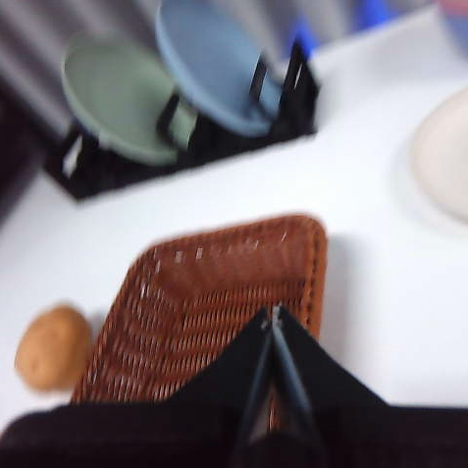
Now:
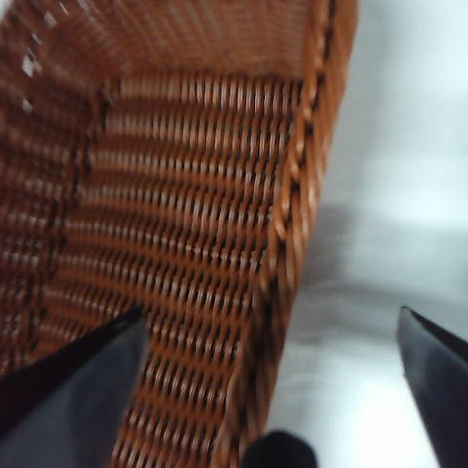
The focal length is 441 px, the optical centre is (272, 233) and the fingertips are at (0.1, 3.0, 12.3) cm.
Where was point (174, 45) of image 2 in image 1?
[228, 273]
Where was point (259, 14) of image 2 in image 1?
[278, 247]
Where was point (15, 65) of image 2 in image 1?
[137, 290]
